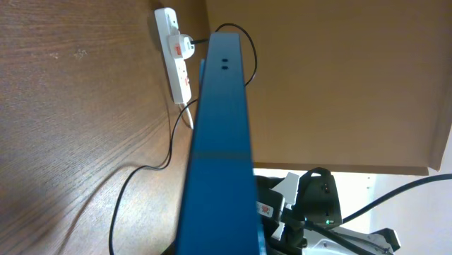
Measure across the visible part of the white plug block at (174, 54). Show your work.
Real size ≈ 6.5 cm
Endpoints: (164, 57), (193, 51)
Apparent size = √((193 − 164)² + (57 − 51)²) = 30 px
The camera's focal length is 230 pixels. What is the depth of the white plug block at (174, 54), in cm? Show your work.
Depth = focal length × real size / apparent size = 230 × 6.5 / 30 = 49.8 cm
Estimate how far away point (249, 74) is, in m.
0.86
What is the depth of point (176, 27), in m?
0.52
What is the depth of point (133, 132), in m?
0.39
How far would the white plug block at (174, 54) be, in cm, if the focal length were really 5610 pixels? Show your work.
Depth = focal length × real size / apparent size = 5610 × 6.5 / 30 = 1215.5 cm
